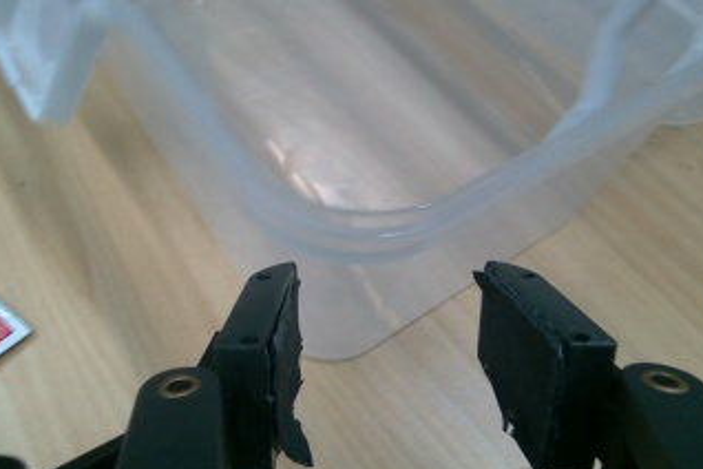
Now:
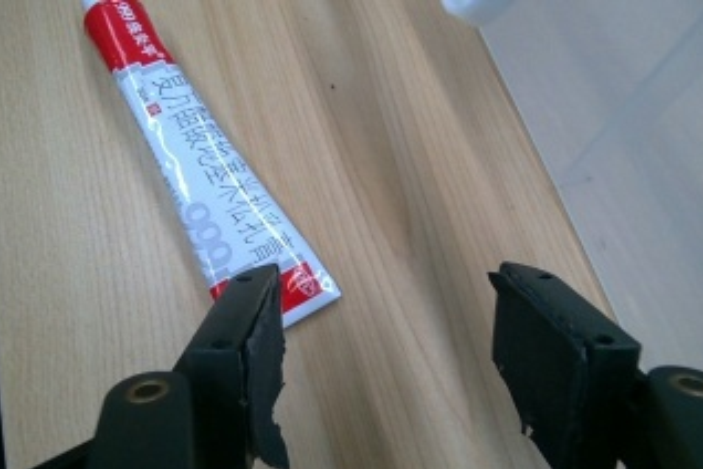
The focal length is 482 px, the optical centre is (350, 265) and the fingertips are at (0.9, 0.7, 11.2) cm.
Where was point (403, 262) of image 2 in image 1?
[85, 297]
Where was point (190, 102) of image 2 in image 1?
out of view
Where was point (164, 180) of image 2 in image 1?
out of view
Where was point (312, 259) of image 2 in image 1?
[5, 311]
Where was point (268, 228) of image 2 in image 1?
out of view
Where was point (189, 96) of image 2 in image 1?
out of view
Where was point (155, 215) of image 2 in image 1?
out of view
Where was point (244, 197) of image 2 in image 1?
out of view
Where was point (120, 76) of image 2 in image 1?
out of view
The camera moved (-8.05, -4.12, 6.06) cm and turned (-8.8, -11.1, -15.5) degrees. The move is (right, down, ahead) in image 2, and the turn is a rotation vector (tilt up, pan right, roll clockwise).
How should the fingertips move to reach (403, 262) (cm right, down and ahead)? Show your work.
Same point in image 1: (85, 297)
Lens distortion: small
Corrected for the turn = (85, 297) rotated by (8.8, 11.1, 15.5) degrees = (204, 169)
Disparity in x = 204 − 403 = -199 px
Pixels from centre = 204 − 350 = -146 px
Depth = (focal length × move right − pixels from centre × move ahead) / disparity = (482 × (-8.05) − (-146) × 6.06) / (-199) = (-3880.1 − (-884.76)) / (-199) = -2995.34 / (-199) = 15.1 cm
Right of the camera = (x − centre x) × depth / focal length = (403 − 350) × 15.1 / 482 = 1.7 cm
Down from the camera = (y − centre y) × depth / focal length = (262 − 265) × 15.1 / 482 = -0.1 cm
Offset = (right, down, depth) − fingertips = (1.7, -0.1, 15.1) − (0.9, 0.7, 11.2) = (0.8, -0.8, 3.9) cm
Between the fingers? no
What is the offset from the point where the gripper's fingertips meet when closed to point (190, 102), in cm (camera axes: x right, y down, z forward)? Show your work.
Same point in image 1: out of view, so can't triangulate
Estimated depth ≈ 14.4 cm
Right of the camera = (x − centre x) × depth / focal length = (190 − 350) × 14.4 / 482 = -4.8 cm
Down from the camera = (y − centre y) × depth / focal length = (102 − 265) × 14.4 / 482 = -4.9 cm
Offset = (right, down, depth) − fingertips = (-4.8, -4.9, 14.4) − (0.9, 0.7, 11.2) = (-5.7, -5.6, 3.2) cm
Between the fingers? no
